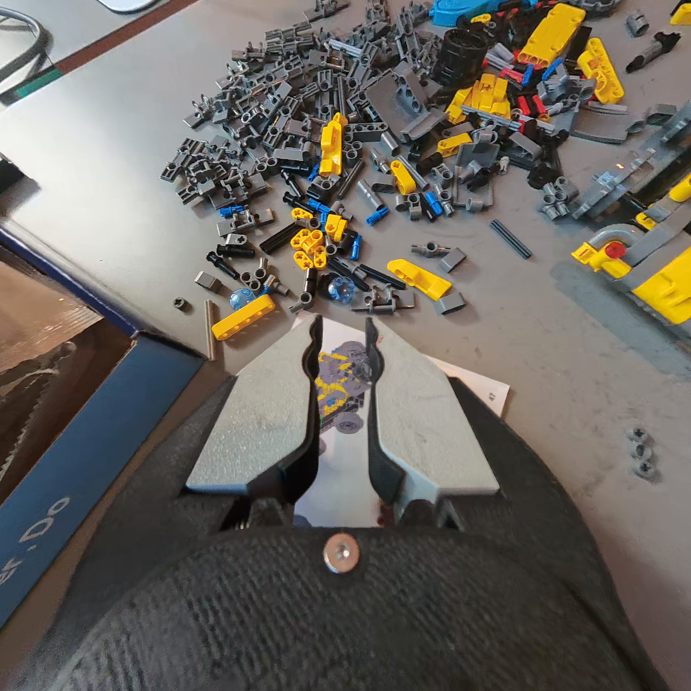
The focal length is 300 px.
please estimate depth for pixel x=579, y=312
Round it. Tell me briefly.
Depth: 17 cm.
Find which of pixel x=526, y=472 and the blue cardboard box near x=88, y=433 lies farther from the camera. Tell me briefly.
The blue cardboard box near x=88, y=433.
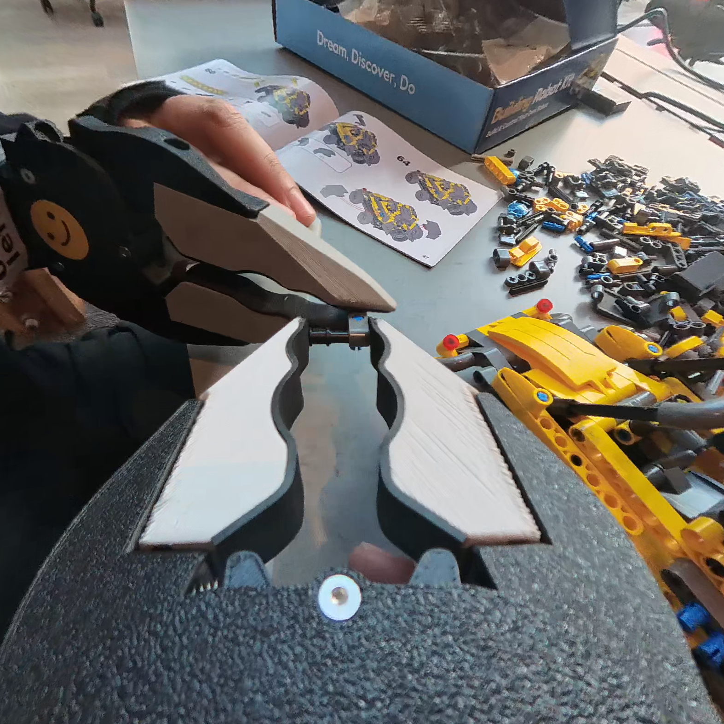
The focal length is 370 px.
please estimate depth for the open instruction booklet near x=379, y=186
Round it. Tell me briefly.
Depth: 31 cm.
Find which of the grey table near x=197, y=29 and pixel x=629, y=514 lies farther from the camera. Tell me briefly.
The grey table near x=197, y=29.
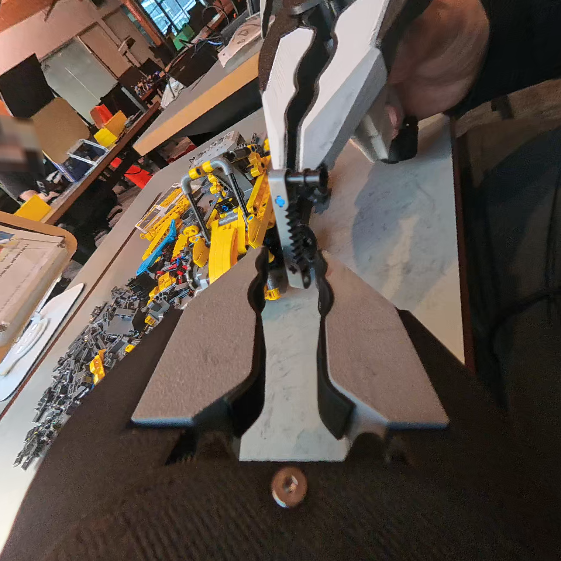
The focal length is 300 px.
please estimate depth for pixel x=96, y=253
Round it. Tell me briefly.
Depth: 71 cm.
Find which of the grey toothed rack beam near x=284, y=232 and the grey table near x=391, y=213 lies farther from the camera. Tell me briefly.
The grey table.
